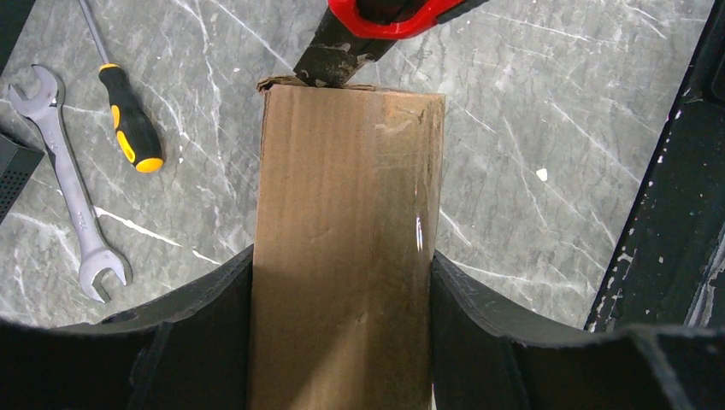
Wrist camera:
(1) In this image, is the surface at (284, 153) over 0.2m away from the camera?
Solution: no
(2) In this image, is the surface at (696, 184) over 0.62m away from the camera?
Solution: no
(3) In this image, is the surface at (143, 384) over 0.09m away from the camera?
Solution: no
